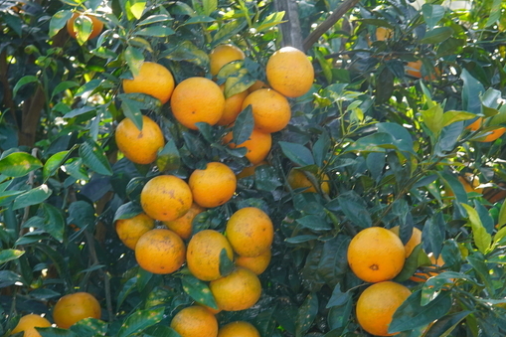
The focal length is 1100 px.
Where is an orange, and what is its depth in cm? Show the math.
Pixel: (376, 254)
Endpoints: (346, 254), (405, 254)
Span in pixels = 405 - 346 = 59 px
True span ≈ 6.7 cm
Depth = focal length * true span / span in pixels = 1100 * 6.7 / 59 = 124.9 cm
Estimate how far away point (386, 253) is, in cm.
123.5
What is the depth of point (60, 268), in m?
1.479
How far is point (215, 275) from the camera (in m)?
1.300
